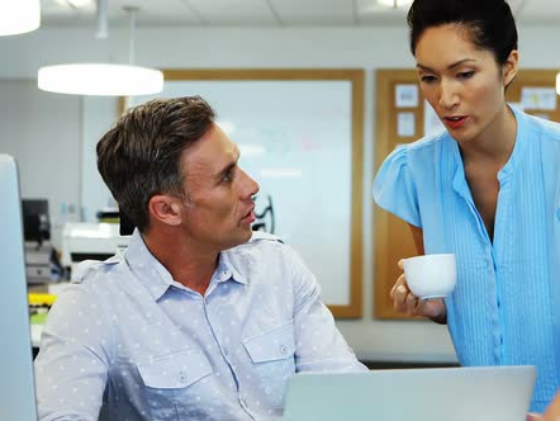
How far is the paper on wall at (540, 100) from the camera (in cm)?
618.0
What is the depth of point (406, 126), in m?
6.24
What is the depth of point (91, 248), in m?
3.50
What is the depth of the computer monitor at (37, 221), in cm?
516.0
